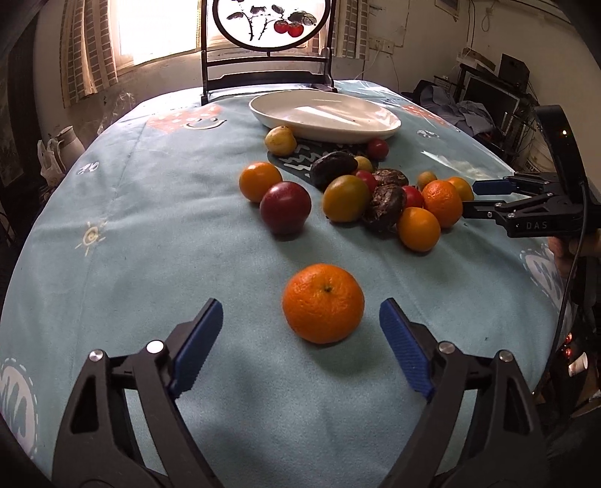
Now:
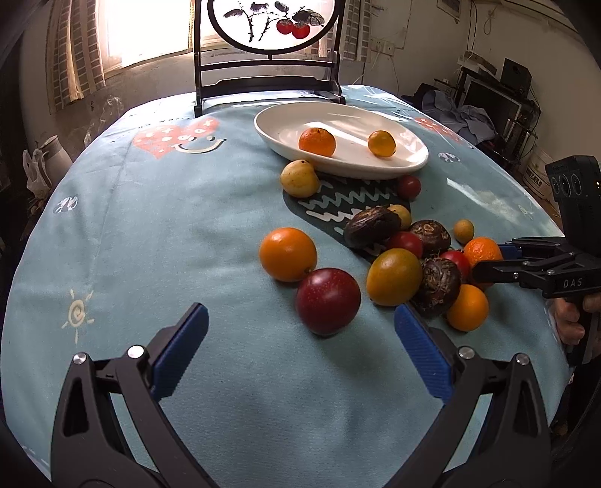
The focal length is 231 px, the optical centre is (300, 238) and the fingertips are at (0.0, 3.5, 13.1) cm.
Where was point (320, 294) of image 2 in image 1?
[276, 198]
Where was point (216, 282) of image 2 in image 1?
[205, 204]
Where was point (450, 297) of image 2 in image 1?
[394, 209]
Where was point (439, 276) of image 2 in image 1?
[383, 194]
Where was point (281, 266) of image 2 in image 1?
[253, 187]
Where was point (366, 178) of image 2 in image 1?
[339, 142]
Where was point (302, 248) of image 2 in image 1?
[271, 174]
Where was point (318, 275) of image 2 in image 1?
[277, 186]
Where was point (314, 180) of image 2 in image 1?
[291, 140]
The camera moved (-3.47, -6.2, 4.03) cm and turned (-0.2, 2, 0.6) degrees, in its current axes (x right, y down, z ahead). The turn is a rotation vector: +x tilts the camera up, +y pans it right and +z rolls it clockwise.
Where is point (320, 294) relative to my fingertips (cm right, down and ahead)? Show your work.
Same point in image 1: (276, 198)
Lens distortion: small
With the camera's turn undone = (276, 198) rotated by (0.2, -2, -0.6) degrees = (267, 197)
Shift in y = 197 - 294 = -97 px
Pixels from centre = 197 - 238 = -41 px
Depth = (focal length * move down - pixels from centre * move ahead) / shift = (231 * (-6.2) - (-41) * 4.03) / (-97) = (-1432.2 - (-165.23)) / (-97) = -1266.97 / (-97) = 13.1 cm
Right of the camera ~ 1.1 cm
Down from the camera ~ 3.3 cm
Offset = (right, down, depth) - fingertips = (1.1, 3.3, 13.1) - (0.0, 3.5, 13.1) = (1.1, -0.2, 0.0) cm
If I closed now, would that point be between the fingertips? yes
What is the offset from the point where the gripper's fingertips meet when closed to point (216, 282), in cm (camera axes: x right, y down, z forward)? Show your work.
Same point in image 1: (205, 204)
Lens distortion: too large to triangulate
Estimated depth ~ 15.6 cm
Right of the camera ~ -6.0 cm
Down from the camera ~ 3.2 cm
Offset = (right, down, depth) - fingertips = (-6.0, 3.2, 15.6) - (0.0, 3.5, 13.1) = (-6.0, -0.3, 2.5) cm
If I closed now, would that point be between the fingertips? no
